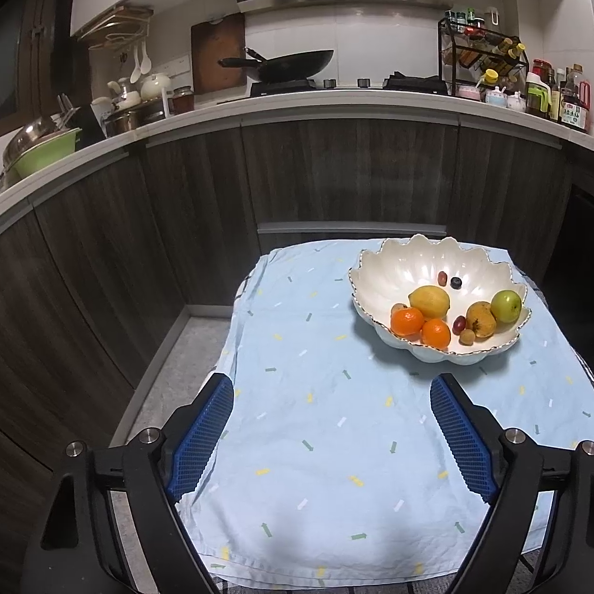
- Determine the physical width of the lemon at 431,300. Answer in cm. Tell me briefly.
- 5.7 cm or so.
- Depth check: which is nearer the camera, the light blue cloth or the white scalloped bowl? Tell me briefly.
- It looks like the light blue cloth is nearer.
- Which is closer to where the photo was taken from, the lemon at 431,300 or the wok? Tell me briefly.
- Closer: the lemon
